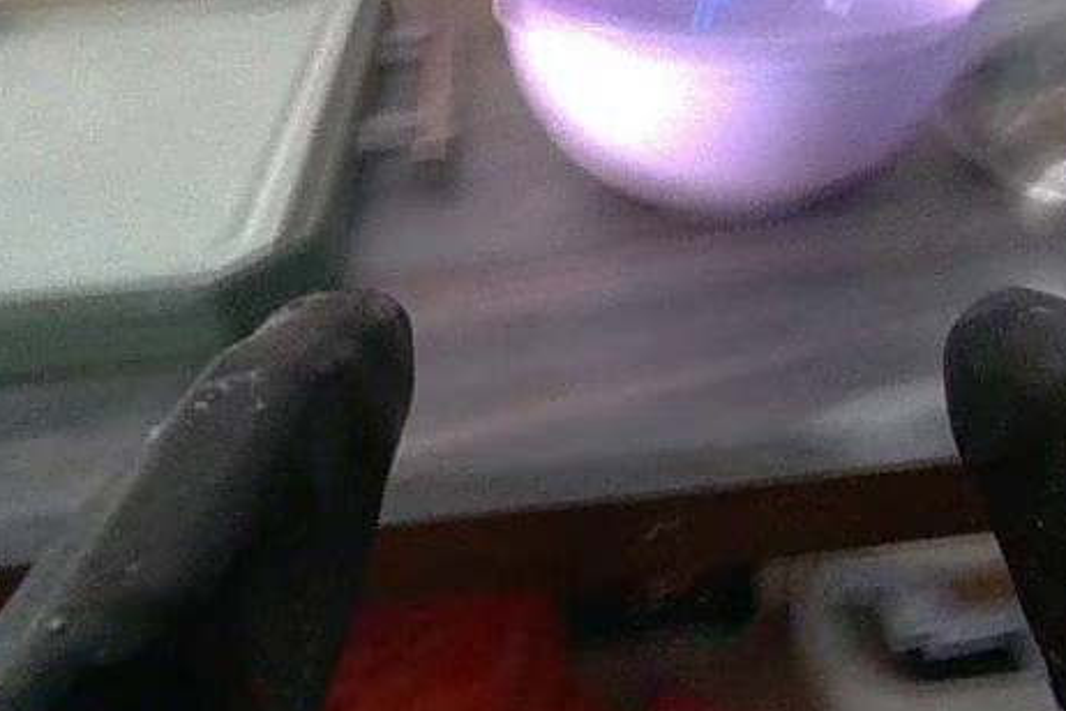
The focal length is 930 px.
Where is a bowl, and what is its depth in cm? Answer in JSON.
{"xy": [725, 95], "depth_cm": 22.1}
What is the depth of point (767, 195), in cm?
25.2
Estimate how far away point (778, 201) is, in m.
0.257
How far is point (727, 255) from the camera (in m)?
0.259
